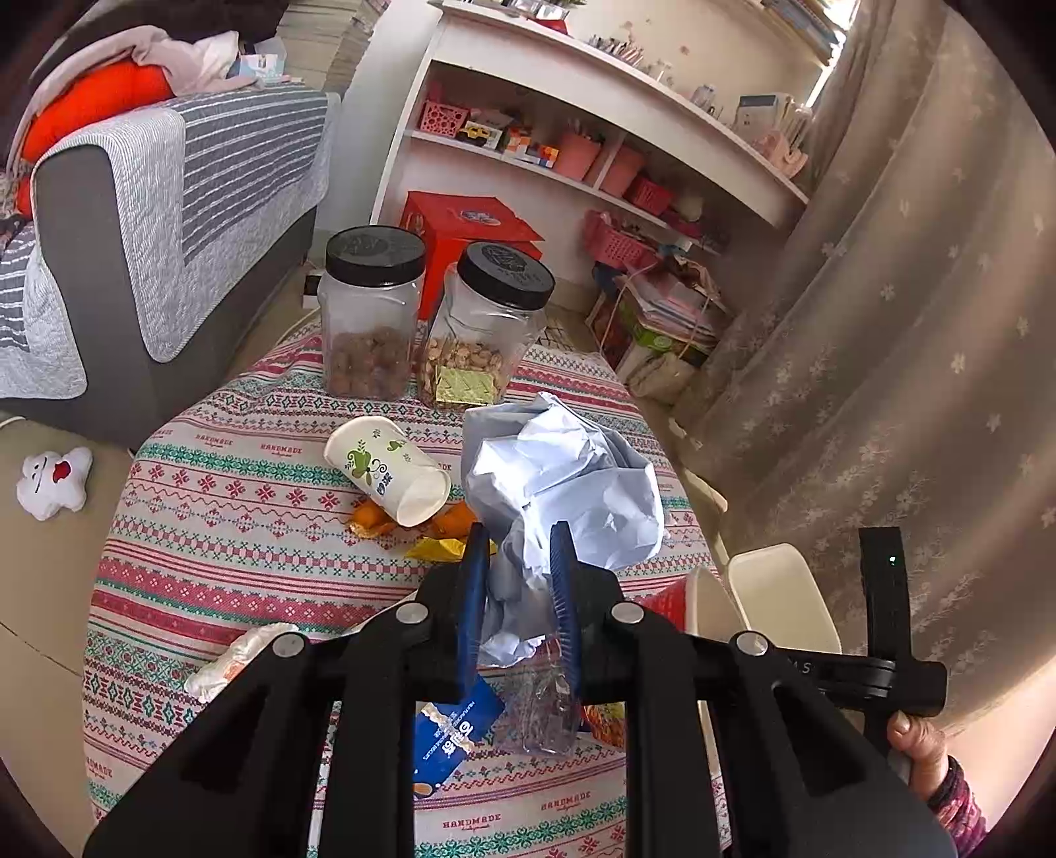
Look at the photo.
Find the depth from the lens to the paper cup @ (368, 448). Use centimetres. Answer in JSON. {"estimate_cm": 28.4}
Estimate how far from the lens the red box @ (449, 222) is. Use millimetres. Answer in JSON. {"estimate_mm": 800}
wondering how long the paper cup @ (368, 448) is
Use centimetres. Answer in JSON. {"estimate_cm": 9.9}
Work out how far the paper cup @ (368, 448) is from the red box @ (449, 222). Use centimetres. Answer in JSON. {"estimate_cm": 70.7}
